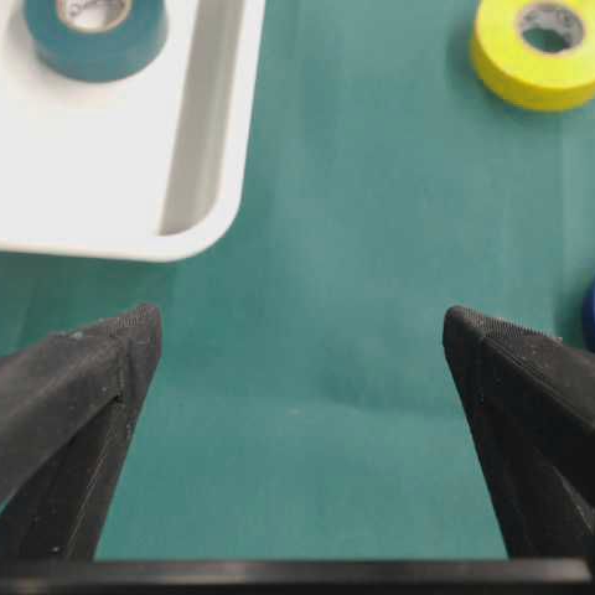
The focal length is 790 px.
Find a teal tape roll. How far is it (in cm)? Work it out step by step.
Position in the image: (110, 48)
Edges: (35, 40), (165, 40)
Size in pixels = 165 - 35 = 130 px
Physical size ≈ 6.3 cm
Distance = focal length · physical size / size in pixels = 790 · 6.3 / 130 = 38.3 cm
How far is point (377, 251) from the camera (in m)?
0.37
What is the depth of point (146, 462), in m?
0.33
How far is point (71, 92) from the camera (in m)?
0.40
